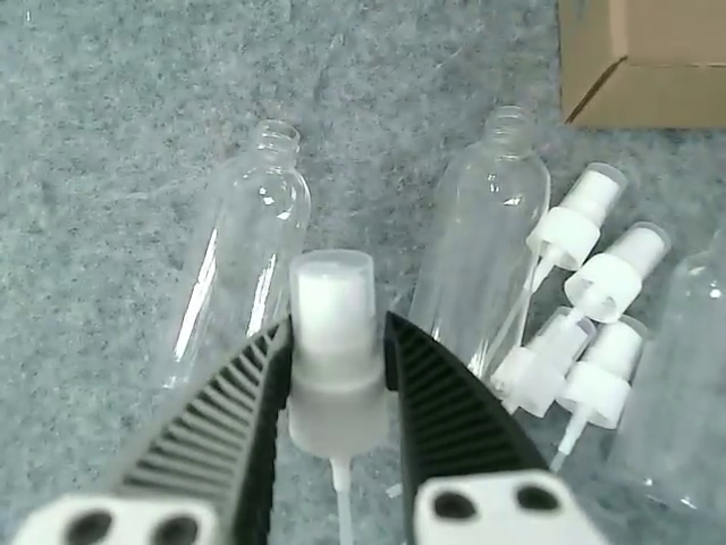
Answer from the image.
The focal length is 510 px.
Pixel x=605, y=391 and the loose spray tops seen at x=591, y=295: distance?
36 millimetres
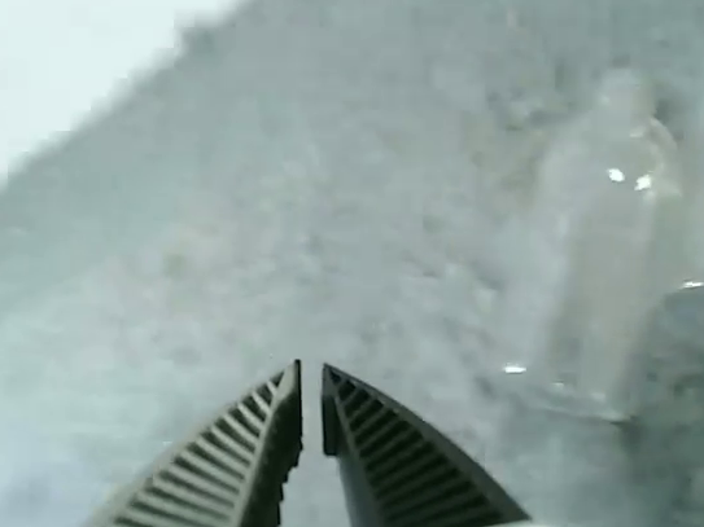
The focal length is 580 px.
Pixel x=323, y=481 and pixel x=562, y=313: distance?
100 millimetres
